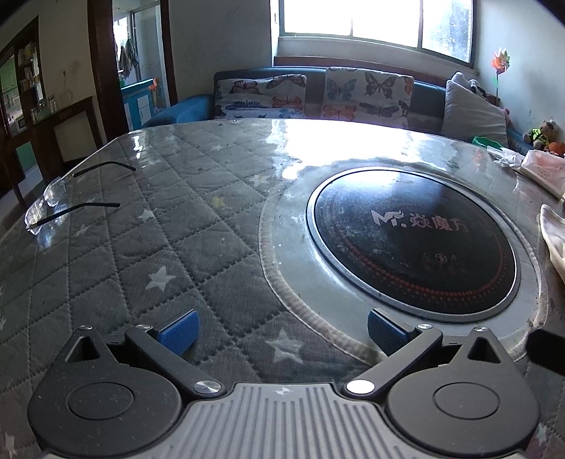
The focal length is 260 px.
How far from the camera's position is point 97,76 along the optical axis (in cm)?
152.0

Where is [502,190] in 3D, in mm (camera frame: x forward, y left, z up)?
(304, -349, 92)

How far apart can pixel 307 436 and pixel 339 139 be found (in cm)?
43.5

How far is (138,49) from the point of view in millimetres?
2609

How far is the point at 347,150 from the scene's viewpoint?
36.9 cm

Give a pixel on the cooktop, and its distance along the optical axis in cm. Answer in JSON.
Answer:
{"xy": [417, 243], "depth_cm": 21.4}

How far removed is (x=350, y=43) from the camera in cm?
183.8

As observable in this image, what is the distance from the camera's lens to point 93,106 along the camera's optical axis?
171.0 centimetres

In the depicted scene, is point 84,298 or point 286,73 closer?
point 84,298

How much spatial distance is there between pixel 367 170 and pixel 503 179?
0.955 feet

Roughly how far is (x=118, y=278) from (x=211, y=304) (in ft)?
0.290

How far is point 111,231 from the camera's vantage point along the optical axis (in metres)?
0.229

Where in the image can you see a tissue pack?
[544, 169]

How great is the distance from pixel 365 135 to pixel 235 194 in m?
0.298

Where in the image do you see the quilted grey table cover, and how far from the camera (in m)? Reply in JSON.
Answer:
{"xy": [141, 254], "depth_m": 0.204}

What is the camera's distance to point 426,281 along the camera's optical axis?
0.595ft

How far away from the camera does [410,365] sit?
0.229 ft

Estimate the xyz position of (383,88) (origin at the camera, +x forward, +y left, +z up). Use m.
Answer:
(1.417, -0.658, 1.056)

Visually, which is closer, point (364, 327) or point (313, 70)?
point (364, 327)

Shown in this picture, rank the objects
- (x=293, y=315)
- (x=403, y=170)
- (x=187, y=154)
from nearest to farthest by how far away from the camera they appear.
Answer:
(x=293, y=315) < (x=403, y=170) < (x=187, y=154)
